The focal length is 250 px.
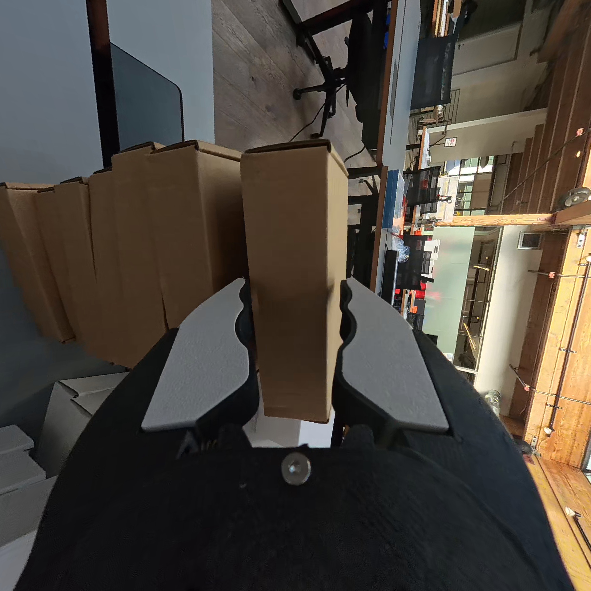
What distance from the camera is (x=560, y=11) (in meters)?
4.606

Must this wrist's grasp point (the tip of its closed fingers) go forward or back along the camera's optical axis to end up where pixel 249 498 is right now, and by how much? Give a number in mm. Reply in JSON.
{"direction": "back", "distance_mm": 99}

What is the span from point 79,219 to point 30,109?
16.1 centimetres

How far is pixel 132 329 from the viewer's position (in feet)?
0.593

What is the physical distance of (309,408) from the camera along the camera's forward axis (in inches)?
5.66

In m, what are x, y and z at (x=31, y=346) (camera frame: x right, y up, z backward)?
(-0.280, -0.054, -0.262)

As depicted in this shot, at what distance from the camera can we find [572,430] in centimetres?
456.2

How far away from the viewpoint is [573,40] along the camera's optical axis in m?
4.730

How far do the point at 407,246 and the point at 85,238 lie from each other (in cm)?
196.4

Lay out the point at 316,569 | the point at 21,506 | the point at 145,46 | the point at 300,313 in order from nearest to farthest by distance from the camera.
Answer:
the point at 316,569 → the point at 300,313 → the point at 21,506 → the point at 145,46

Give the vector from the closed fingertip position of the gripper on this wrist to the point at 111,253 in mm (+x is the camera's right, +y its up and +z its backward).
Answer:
(-136, 23, -38)

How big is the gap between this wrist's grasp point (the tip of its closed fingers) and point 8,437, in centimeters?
32.1

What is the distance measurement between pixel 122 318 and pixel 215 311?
0.133 meters

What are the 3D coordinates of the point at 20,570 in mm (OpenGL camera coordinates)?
(-170, -170, -154)

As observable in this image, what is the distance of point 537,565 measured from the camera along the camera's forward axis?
4.1 cm

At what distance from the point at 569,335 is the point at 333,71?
5.829 m

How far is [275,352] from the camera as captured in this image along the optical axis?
0.137 m

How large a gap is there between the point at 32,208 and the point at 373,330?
30.8cm

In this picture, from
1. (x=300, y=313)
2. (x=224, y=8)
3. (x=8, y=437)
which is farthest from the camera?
(x=224, y=8)

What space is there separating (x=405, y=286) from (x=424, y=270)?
1871mm

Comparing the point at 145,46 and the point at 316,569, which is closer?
the point at 316,569

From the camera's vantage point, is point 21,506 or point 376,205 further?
point 376,205

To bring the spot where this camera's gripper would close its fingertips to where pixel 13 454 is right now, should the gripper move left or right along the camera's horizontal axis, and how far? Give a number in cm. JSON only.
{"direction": "left", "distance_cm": 24.7}

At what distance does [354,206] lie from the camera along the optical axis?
349.5 cm

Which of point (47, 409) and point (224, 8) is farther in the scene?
point (224, 8)

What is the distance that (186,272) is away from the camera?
0.143m

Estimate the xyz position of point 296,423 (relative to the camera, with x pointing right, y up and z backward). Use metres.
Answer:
(0.001, -0.122, -0.237)
